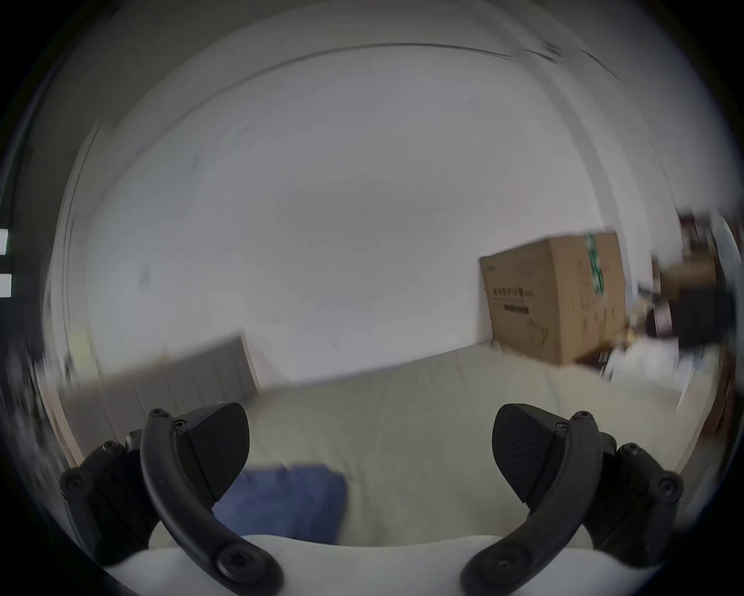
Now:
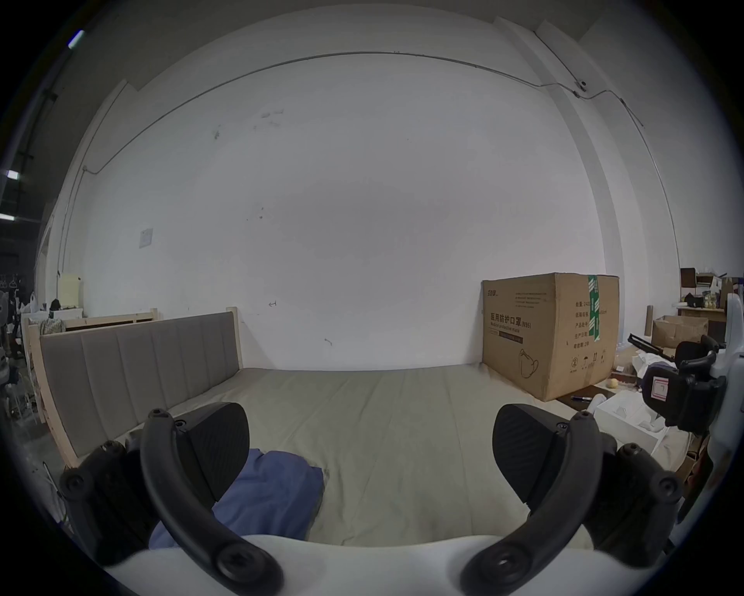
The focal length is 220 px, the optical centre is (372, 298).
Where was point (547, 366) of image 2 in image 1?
[557, 332]
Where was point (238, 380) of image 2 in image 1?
[256, 401]
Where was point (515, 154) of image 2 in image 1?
[487, 125]
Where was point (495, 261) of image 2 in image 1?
[487, 236]
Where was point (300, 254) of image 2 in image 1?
[293, 267]
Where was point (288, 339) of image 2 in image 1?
[298, 352]
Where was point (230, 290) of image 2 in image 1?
[233, 315]
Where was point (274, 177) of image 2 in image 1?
[254, 197]
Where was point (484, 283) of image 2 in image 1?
[481, 260]
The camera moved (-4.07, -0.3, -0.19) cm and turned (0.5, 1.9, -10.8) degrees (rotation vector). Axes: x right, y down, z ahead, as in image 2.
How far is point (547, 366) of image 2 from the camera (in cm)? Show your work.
Match in image 1: (557, 332)
Lens distortion: too large to triangulate
Estimated depth ≈ 64.0 cm
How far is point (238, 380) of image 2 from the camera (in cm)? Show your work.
Match in image 1: (256, 401)
Lens distortion: too large to triangulate
Estimated depth ≈ 98.2 cm
